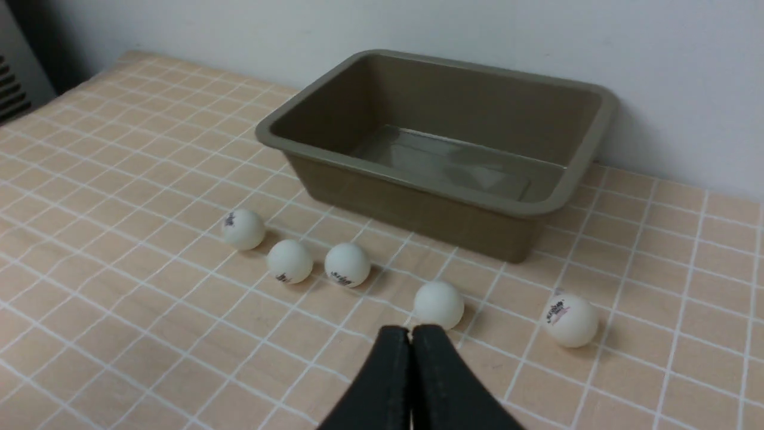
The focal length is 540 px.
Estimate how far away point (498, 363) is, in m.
0.415
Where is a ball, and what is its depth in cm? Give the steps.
Position in the image: (439, 300)
Endpoints: (415, 296), (463, 311)
Apparent size = sqrt((463 - 415)**2 + (311 - 296)**2) = 50 px
True size ~ 4.0 cm
Distance from the camera = focal length * true size / apparent size = 540 * 4.0 / 50 = 43.2 cm
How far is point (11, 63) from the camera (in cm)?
96.5
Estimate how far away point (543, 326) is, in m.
0.438
